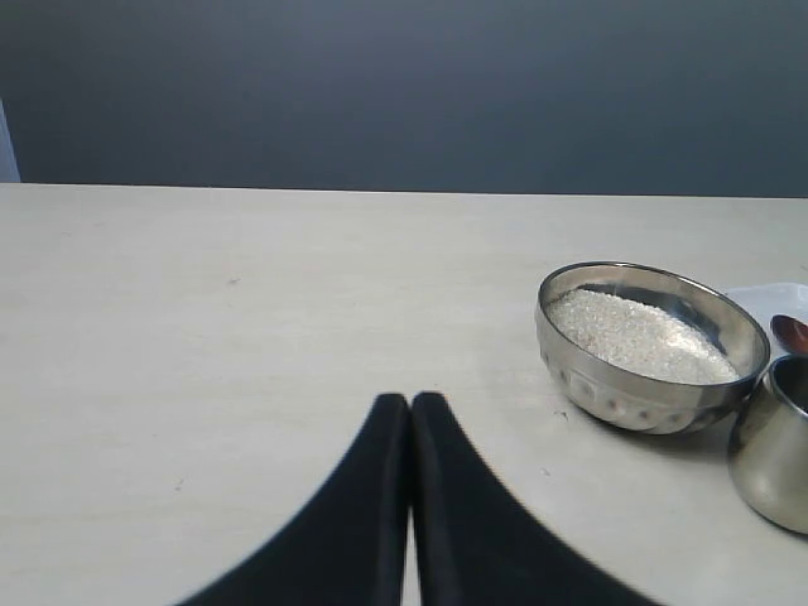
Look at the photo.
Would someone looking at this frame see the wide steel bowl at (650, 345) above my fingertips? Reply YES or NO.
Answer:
YES.
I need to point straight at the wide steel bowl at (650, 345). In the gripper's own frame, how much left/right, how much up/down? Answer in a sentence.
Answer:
Move the gripper 17.6 cm to the right and 13.1 cm down.
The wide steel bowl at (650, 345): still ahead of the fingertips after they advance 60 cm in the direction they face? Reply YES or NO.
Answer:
NO
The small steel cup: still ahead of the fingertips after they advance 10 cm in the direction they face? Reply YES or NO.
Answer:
YES
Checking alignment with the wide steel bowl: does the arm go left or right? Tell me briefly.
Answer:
I'd say right.
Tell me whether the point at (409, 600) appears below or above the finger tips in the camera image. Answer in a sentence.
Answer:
The point at (409, 600) appears below the finger tips in the camera image.
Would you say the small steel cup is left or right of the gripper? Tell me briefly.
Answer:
Pretty sure it's right.
